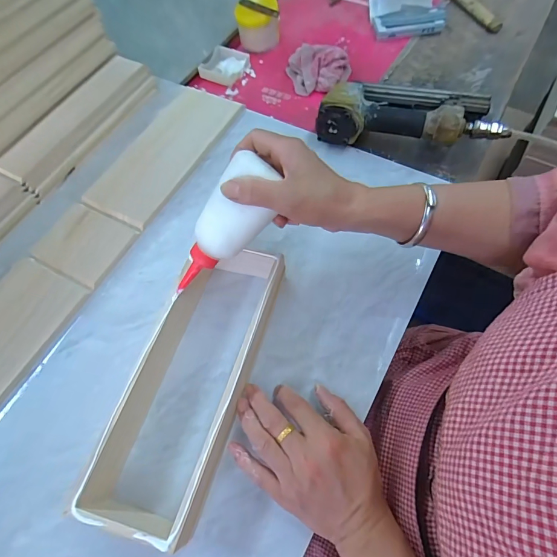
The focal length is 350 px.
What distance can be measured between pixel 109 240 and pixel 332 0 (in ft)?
2.28

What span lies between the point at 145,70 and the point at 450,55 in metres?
0.54

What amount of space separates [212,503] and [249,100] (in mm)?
604

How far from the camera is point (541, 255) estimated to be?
0.23 meters

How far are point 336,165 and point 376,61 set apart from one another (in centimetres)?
30.5

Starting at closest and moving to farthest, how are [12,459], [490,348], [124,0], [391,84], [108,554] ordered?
[490,348]
[108,554]
[12,459]
[391,84]
[124,0]

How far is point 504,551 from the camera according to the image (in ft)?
0.51

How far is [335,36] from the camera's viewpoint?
0.70m

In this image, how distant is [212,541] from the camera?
12.58 inches

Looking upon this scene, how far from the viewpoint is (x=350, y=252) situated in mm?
441

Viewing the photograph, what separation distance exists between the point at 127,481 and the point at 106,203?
0.36 metres

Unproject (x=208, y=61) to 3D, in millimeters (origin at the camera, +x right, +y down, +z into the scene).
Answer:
(-135, -415, 661)

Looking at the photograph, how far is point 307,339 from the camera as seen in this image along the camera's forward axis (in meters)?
0.39

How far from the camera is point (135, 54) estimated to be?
708 millimetres

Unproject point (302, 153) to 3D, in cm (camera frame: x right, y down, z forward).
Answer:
(2.2, -11.3, 31.0)

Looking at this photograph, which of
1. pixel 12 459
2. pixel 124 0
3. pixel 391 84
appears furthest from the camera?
pixel 124 0

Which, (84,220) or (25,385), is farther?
(84,220)

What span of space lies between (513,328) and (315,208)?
16.8 centimetres

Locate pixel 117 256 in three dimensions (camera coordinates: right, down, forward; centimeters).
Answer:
(-21.4, -2.9, 45.8)

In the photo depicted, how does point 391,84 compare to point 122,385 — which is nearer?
point 122,385

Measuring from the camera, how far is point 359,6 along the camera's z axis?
728 millimetres

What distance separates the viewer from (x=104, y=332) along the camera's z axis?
0.41m

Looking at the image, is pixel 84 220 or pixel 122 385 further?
pixel 84 220
